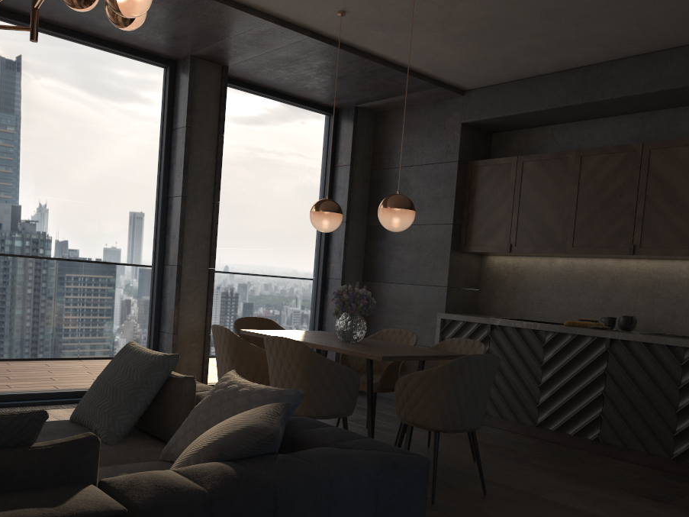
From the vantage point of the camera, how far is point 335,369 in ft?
12.2

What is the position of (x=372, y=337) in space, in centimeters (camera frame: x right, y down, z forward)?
(23, 64, 539)

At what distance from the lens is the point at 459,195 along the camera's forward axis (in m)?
6.56

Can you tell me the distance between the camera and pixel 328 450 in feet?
7.17

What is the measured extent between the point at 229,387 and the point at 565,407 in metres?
3.51

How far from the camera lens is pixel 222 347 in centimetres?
423

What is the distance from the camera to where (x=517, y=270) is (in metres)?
6.48

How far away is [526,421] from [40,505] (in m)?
4.72

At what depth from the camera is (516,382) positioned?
572cm

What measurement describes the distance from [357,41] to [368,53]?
0.26 m

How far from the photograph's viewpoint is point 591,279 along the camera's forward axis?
19.4ft

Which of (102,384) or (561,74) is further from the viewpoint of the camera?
(561,74)

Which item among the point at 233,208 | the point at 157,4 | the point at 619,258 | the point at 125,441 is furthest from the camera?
the point at 233,208

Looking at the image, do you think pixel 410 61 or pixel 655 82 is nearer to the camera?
pixel 655 82

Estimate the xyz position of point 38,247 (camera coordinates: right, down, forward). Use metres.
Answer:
(-2.45, -0.09, 5.39)

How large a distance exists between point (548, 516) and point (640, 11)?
3243 mm

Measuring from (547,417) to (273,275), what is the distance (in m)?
3.03

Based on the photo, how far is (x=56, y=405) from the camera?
534 centimetres

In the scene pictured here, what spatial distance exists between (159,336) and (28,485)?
448 centimetres

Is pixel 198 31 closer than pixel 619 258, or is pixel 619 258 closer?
pixel 198 31

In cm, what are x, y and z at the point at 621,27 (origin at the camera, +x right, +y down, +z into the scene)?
(190, -157, 484)

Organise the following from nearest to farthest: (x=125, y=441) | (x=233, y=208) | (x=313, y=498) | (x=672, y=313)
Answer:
(x=313, y=498)
(x=125, y=441)
(x=672, y=313)
(x=233, y=208)

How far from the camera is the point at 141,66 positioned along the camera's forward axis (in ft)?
19.5
